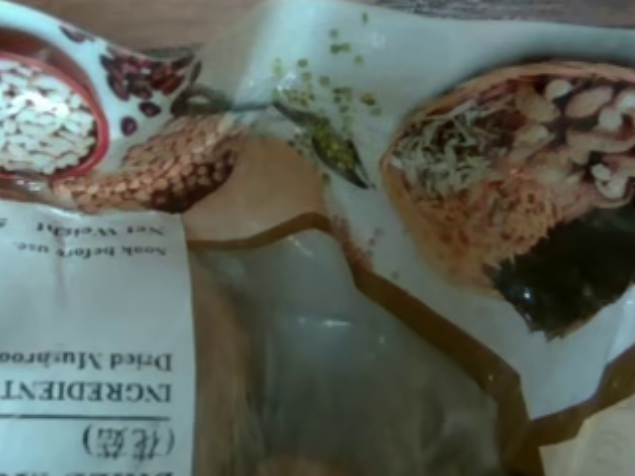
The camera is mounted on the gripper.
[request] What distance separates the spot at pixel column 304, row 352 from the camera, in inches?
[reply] 3.1 in.
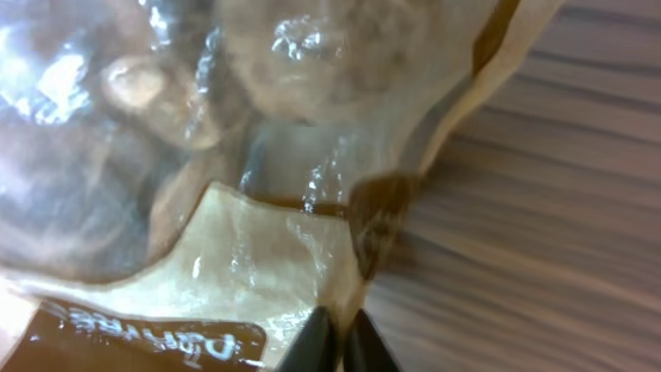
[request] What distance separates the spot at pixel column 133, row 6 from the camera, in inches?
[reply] 4.0 in.
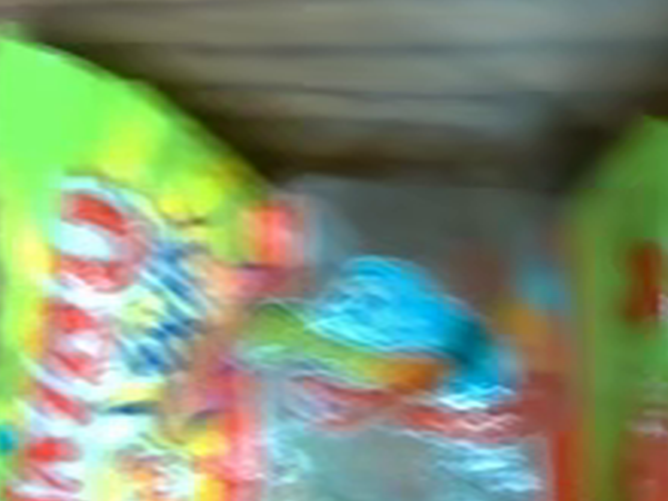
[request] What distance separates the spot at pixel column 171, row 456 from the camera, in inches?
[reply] 8.2 in.
